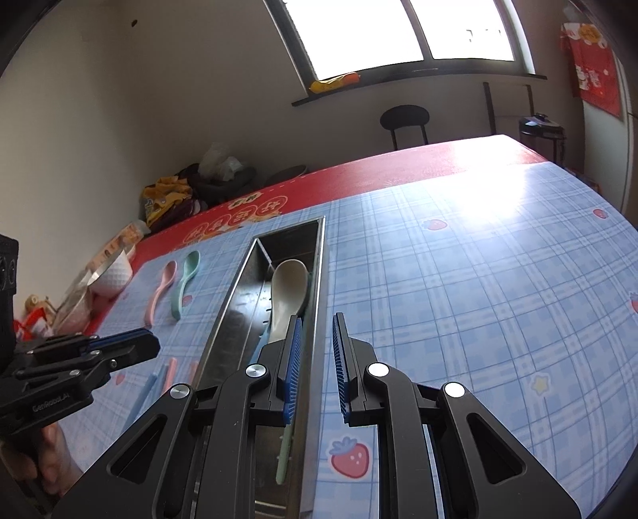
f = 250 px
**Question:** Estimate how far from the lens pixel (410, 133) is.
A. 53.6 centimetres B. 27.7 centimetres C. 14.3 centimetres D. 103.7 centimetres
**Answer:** D. 103.7 centimetres

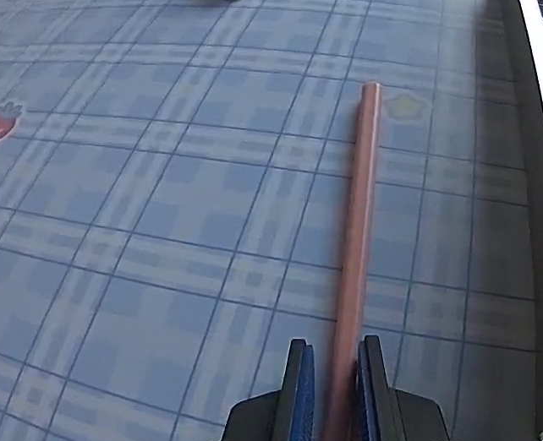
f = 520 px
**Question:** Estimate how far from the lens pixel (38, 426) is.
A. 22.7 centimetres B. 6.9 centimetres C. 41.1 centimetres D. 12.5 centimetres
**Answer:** D. 12.5 centimetres

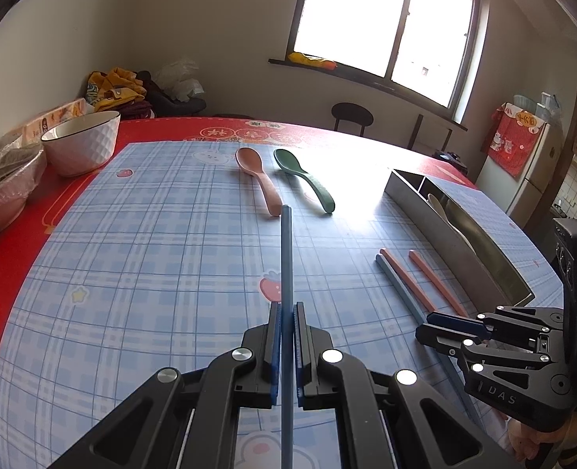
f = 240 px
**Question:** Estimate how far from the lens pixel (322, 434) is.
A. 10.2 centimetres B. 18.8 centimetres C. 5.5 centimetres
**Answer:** A. 10.2 centimetres

